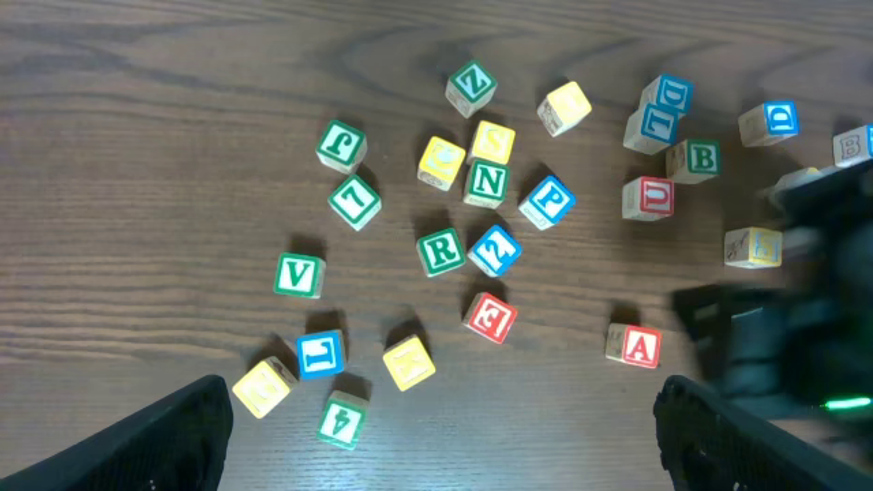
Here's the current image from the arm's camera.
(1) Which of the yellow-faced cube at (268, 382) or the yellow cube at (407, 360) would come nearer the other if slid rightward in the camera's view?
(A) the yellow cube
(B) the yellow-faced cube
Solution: (B) the yellow-faced cube
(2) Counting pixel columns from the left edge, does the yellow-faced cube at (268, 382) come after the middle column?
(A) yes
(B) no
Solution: (B) no
